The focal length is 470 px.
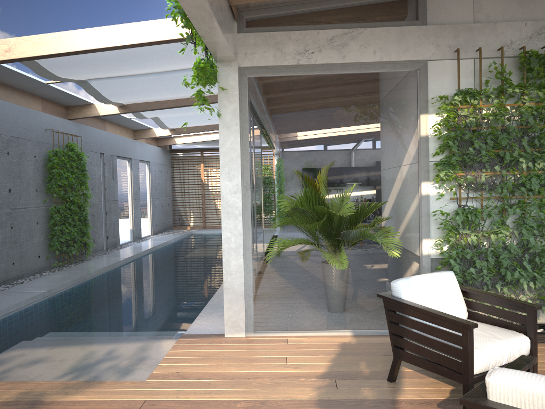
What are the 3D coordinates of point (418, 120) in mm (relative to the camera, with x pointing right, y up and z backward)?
(1412, 818, -4577)

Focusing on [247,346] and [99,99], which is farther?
[99,99]

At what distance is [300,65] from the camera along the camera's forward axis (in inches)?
180

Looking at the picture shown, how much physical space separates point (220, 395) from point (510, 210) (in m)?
3.00

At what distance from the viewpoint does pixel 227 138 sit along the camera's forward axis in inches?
182

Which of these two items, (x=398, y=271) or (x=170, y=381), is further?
(x=398, y=271)

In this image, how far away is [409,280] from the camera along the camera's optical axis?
3.54 metres

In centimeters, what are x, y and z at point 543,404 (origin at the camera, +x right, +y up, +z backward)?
(94, -70, -164)

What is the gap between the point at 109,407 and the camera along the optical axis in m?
3.21

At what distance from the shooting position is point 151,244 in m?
13.2

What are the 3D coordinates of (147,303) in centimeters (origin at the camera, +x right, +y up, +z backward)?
(-175, -138, -658)

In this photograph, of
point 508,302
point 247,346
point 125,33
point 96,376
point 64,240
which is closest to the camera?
point 508,302

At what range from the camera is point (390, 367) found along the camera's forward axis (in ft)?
11.5

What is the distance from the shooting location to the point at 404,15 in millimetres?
4556

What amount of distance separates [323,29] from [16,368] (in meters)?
4.11

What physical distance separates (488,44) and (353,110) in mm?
1398

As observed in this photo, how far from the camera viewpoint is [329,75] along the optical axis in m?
4.61

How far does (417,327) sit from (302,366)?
1.07 m

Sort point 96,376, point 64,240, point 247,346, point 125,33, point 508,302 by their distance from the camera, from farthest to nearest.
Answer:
point 64,240
point 125,33
point 247,346
point 96,376
point 508,302

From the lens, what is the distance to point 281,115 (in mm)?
4644

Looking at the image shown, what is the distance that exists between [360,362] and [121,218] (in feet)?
34.7

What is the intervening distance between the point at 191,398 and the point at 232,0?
3254 mm

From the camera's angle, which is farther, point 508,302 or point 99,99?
point 99,99
